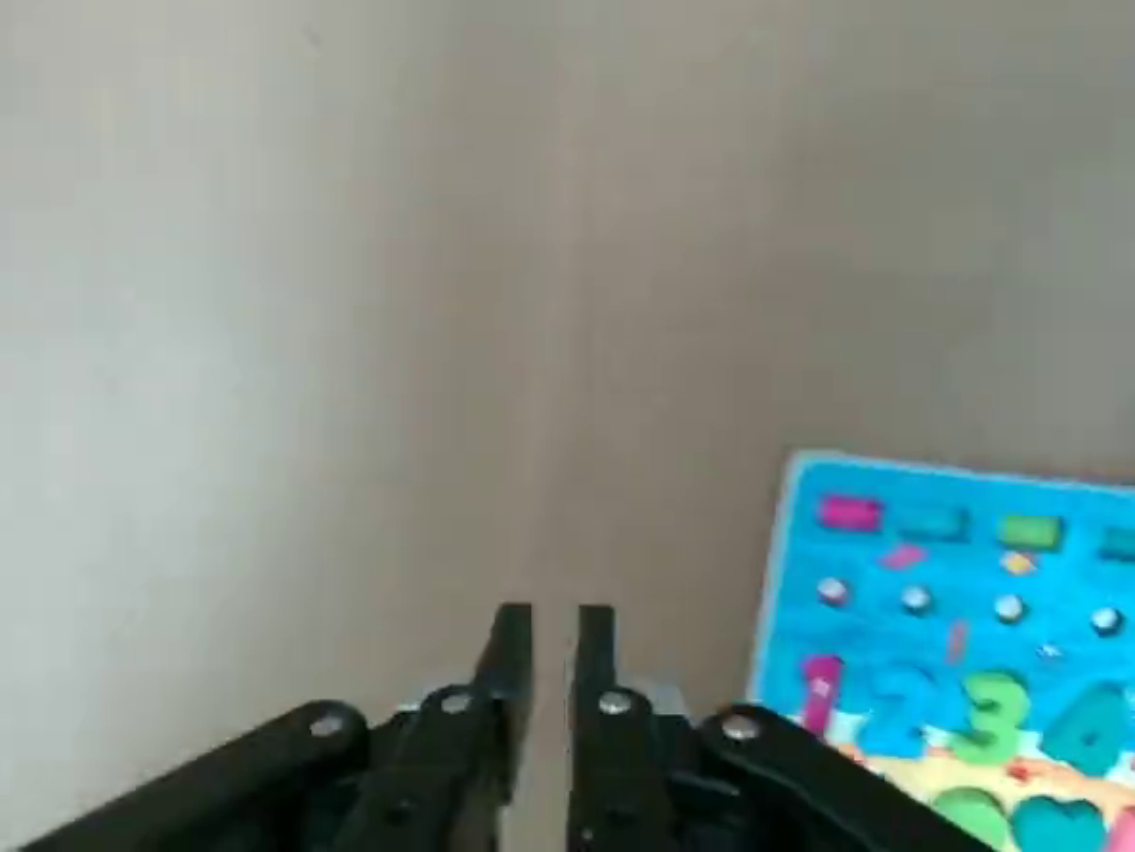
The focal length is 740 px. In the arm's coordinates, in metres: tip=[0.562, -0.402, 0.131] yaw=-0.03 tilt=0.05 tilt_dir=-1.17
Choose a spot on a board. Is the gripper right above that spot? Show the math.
Board: at (986, 637)
Spot straight below the gripper: (574, 476)
Error right in the image ≈ 0.162 m
Error up in the image ≈ -0.065 m
Image right, in the arm's axes = (cos(yaw), sin(yaw)) = (cos(-0.03), sin(-0.03)) = (1.000, -0.030)
Image up, in the arm's axes = (-sin(yaw), cos(yaw)) = (0.030, 1.000)
Move = error right × image right + error up × image up = 0.162 × (1.000, -0.030) + (-0.065) × (0.030, 1.000) = (0.160, -0.070) m
Target = tip + move = (0.562, -0.402) + (0.160, -0.070) = (0.722, -0.472) m
Distance to move = √(0.160² + (-0.070)²) = 0.175 m
Lined up (within 0.02 m)? 0.175 ≥ 0.02, so no
